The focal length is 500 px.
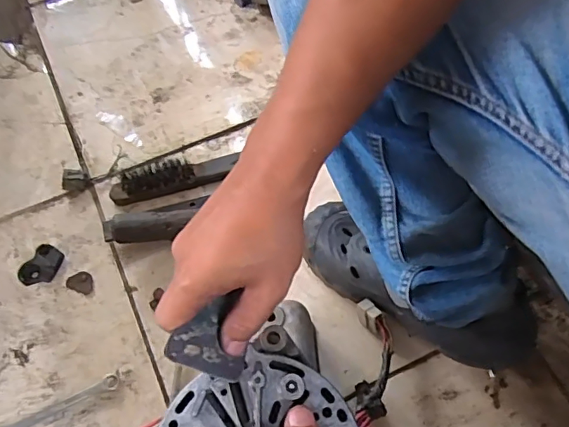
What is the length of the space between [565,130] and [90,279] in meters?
0.54

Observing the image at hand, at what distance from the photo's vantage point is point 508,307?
49.2 cm

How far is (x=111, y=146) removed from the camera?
0.72 metres

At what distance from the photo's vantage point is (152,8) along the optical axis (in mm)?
857

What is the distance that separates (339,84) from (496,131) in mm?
115

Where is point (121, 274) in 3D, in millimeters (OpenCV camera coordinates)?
(-208, 78, 635)

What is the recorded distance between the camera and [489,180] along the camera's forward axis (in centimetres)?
34.6

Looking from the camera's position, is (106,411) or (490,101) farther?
(106,411)

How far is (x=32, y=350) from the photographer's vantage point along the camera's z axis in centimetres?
58.3

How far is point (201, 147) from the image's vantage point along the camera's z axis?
72.9 cm

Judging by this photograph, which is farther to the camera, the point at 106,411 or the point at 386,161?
the point at 106,411

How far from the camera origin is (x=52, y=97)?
76.7 centimetres

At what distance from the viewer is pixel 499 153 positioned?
0.33 metres

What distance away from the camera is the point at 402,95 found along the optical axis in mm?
351

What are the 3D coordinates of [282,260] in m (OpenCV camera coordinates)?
(-0.001, 0.028, 0.299)

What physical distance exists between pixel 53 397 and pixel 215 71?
0.52 meters

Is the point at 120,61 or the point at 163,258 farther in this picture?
the point at 120,61

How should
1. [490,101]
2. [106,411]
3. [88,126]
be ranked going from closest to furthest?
[490,101]
[106,411]
[88,126]

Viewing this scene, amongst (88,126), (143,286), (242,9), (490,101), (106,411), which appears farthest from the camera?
(242,9)

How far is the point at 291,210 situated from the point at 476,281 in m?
0.25

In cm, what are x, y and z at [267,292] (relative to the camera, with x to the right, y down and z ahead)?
(-1.1, 4.8, 30.4)

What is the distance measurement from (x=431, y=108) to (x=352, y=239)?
0.887ft

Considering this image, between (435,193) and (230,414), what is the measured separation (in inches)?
9.86
